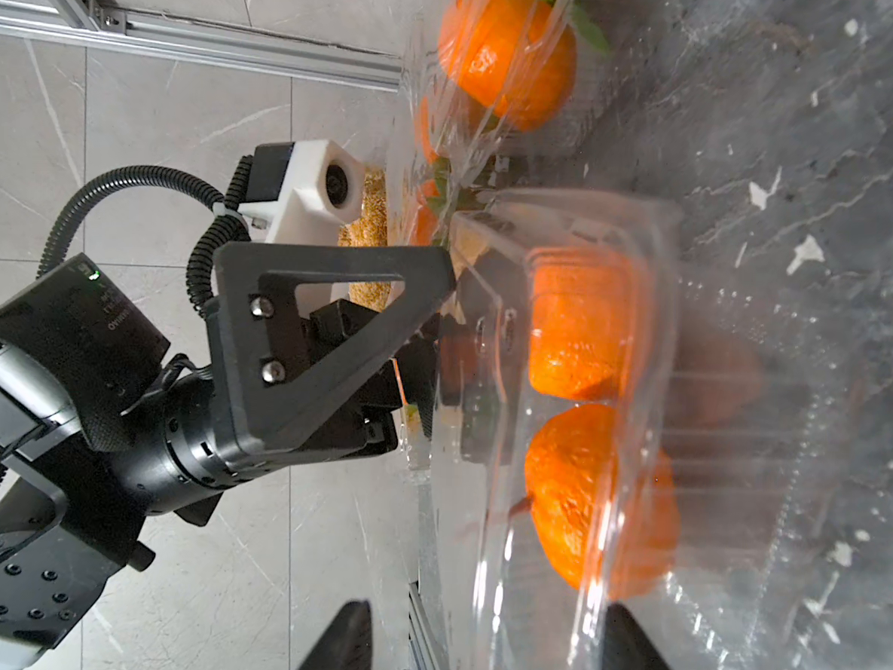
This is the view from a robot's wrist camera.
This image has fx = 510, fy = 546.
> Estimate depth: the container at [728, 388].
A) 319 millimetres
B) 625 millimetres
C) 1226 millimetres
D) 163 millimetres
D) 163 millimetres
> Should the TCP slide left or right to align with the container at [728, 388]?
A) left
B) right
B) right
